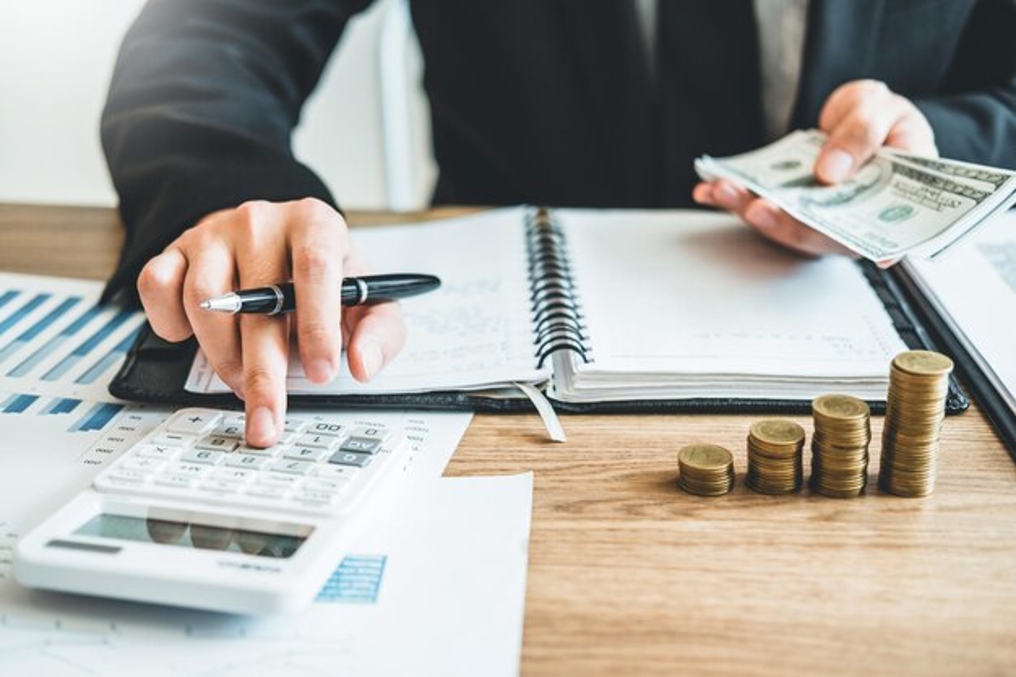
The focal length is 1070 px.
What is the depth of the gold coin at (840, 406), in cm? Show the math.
Edges: (811, 406), (869, 407)
Physical size ≈ 3.5 cm
Size in the image = sqrt((869 - 811)^2 + (407 - 406)^2) = 58 px
Distance from the camera = focal length * physical size / size in the image = 1070 * 3.5 / 58 = 64.6 cm
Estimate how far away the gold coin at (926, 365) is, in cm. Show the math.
Edges: (891, 362), (953, 363)
Physical size ≈ 3.6 cm
Size in the image = sqrt((953 - 891)^2 + (363 - 362)^2) = 62 px
Distance from the camera = focal length * physical size / size in the image = 1070 * 3.6 / 62 = 62.1 cm
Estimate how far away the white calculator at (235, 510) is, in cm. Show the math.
Edges: (13, 570), (410, 449)
Physical size ≈ 22.6 cm
Size in the image = sqrt((410 - 13)^2 + (570 - 449)^2) = 415 px
Distance from the camera = focal length * physical size / size in the image = 1070 * 22.6 / 415 = 58.3 cm
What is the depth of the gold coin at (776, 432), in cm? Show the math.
Edges: (749, 432), (805, 432)
Physical size ≈ 3.4 cm
Size in the image = 805 - 749 = 56 px
Distance from the camera = focal length * physical size / size in the image = 1070 * 3.4 / 56 = 65.0 cm
